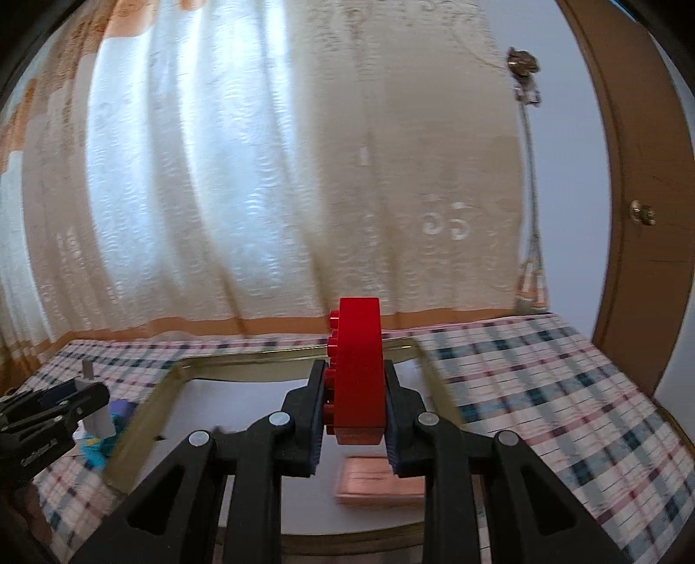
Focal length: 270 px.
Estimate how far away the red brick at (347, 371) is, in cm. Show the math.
Physical size ≈ 2.4 cm
Opposite edges: (325, 371), (384, 371)
Size in the image = 384 - 325 = 59 px
Distance from the camera = focal length × physical size / size in the image = 270 × 2.4 / 59 = 11.0 cm
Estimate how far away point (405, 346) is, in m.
0.285
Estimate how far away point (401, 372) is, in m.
0.282
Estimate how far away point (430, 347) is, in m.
0.344
